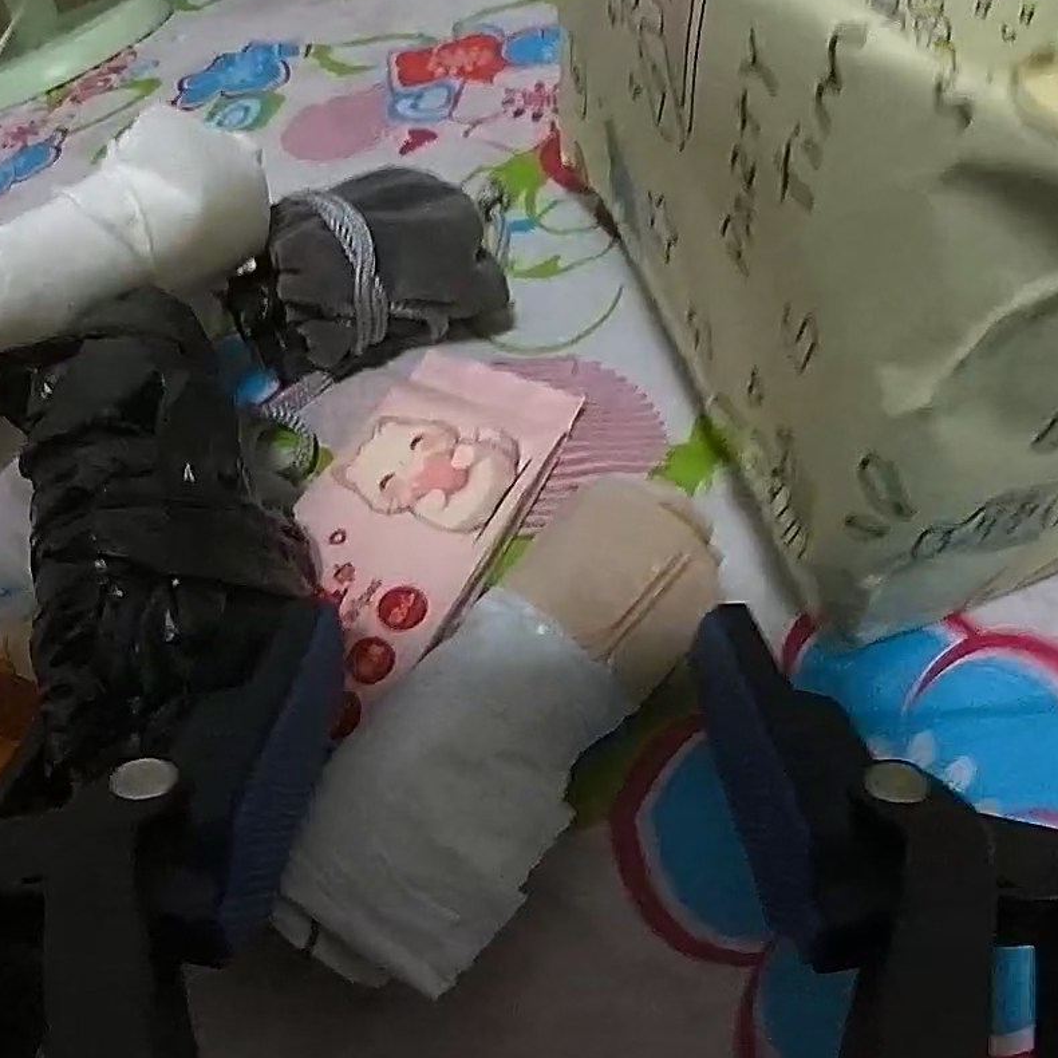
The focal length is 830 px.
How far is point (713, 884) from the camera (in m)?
0.105
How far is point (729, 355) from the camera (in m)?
0.134
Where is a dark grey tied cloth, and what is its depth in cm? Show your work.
Position in the image: (372, 265)
Edges: (243, 334), (483, 206)
Size in the image = sqrt((483 - 243)**2 + (334 - 206)**2) = 272 px
True size ~ 6.1 cm
Depth = focal length * true size / size in the image = 830 * 6.1 / 272 = 18.6 cm
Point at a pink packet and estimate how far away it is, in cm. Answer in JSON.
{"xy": [409, 513], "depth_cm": 15.2}
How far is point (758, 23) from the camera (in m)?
0.086
